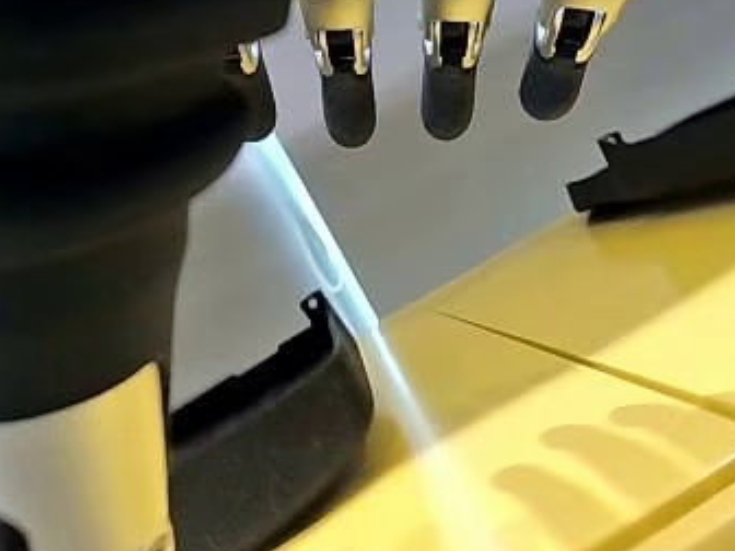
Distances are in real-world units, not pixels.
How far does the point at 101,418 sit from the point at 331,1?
0.12 metres

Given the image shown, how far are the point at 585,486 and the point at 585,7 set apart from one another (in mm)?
114

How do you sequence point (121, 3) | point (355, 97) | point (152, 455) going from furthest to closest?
point (355, 97)
point (152, 455)
point (121, 3)

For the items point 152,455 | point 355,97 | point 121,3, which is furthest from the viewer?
point 355,97

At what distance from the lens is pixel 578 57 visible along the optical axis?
0.545 feet

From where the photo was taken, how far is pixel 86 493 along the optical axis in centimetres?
8.0

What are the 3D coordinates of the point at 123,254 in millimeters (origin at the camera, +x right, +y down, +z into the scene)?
(-22, -2, 65)

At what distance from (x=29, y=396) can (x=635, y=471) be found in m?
0.14

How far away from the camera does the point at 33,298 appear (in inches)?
2.52

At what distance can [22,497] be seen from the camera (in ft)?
0.26

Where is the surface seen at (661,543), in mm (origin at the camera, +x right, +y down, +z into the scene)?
(62, 57, 145)

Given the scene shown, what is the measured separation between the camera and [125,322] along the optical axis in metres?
0.07

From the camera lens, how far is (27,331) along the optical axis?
0.07m

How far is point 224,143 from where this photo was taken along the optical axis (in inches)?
2.51

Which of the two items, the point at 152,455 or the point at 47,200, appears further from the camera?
the point at 152,455

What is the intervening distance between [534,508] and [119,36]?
0.16 metres

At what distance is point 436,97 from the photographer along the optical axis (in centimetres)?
19.9

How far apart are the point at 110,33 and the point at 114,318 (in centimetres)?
2.9

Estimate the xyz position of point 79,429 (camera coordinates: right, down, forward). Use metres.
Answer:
(-0.030, 0.016, 0.075)

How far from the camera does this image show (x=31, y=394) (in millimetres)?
70

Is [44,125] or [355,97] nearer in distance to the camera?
[44,125]

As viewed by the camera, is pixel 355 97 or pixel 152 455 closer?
pixel 152 455
